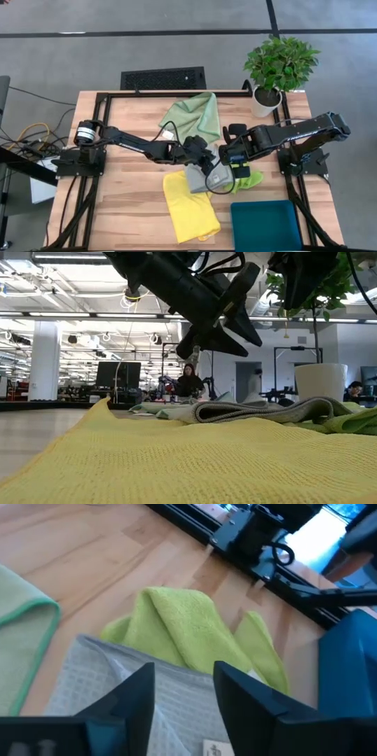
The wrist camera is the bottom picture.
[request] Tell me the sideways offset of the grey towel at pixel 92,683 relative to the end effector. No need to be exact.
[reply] Left by 67 mm
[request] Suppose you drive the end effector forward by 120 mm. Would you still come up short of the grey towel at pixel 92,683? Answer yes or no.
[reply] No
